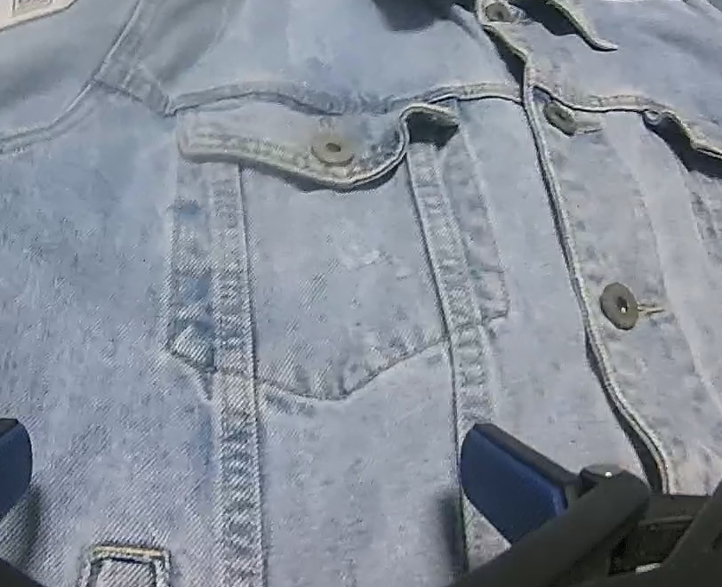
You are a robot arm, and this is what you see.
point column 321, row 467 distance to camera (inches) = 7
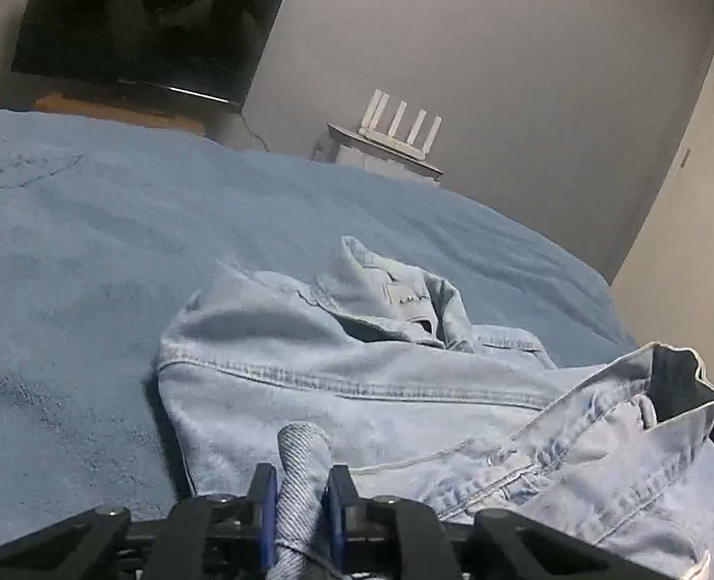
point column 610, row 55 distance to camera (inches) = 80
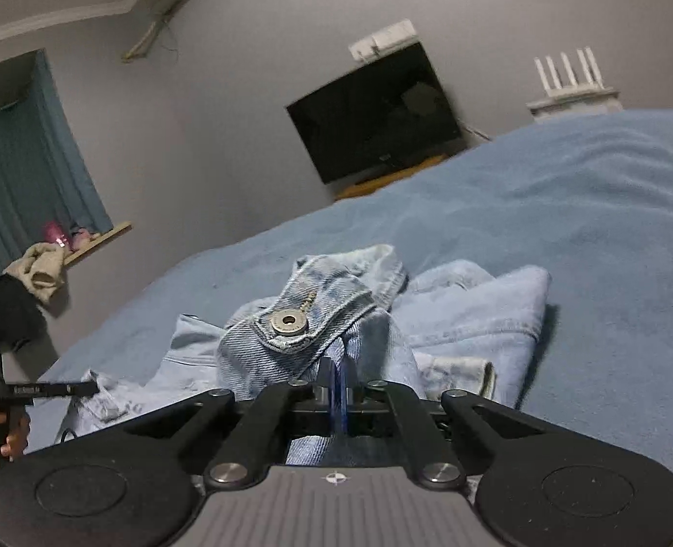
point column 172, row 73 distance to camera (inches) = 88
